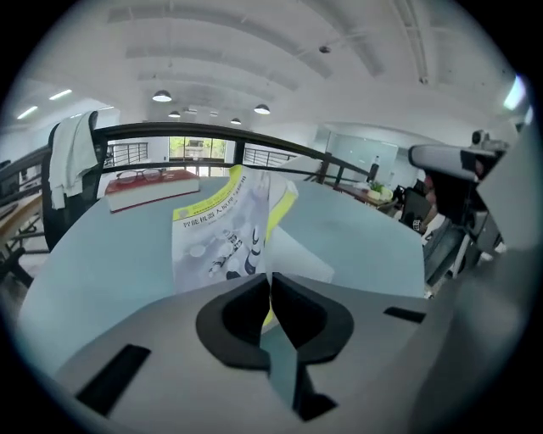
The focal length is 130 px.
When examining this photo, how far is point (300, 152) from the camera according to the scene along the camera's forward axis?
1.037 m

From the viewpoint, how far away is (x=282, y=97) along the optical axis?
4.132m

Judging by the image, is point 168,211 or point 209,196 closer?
point 168,211

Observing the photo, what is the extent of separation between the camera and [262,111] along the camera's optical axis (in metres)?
3.640

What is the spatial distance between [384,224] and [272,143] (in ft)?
2.769

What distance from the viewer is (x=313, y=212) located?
1.370 ft

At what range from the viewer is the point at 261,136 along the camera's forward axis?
2.623ft

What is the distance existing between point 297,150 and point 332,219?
0.831 meters

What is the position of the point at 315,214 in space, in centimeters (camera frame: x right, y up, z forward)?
(14.6, -0.2, 40.0)

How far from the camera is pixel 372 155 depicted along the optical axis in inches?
146.14

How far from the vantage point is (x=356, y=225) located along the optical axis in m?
0.383

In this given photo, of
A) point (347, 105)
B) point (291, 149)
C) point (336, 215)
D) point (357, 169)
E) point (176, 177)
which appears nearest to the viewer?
point (176, 177)

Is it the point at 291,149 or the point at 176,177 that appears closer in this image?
the point at 176,177

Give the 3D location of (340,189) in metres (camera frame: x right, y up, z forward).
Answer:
(0.725, 0.255, 1.204)

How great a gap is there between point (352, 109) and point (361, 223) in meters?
4.010

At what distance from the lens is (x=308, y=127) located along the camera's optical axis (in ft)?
12.251

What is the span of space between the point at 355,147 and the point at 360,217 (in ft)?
17.692

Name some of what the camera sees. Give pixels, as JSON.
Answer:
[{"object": "red book", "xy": [151, 187]}]
